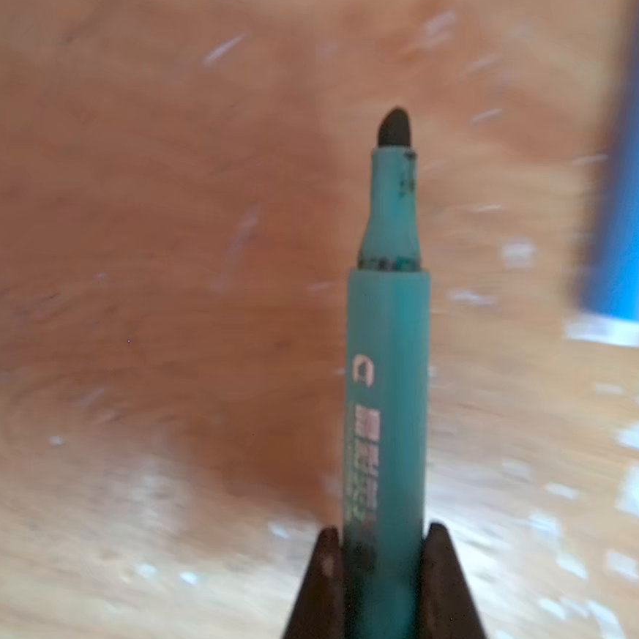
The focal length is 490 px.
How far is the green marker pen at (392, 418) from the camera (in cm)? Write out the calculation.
True span ≈ 1.4 cm
Opposite edges: (344, 417), (426, 420)
Span in the image = √((426 − 344)² + (420 − 417)²) = 82 px
Depth = focal length × true span ÷ span in the image = 490 × 1.4 ÷ 82 = 8.4 cm
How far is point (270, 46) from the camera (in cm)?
11.7
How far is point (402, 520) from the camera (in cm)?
8.1
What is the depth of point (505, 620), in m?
0.137
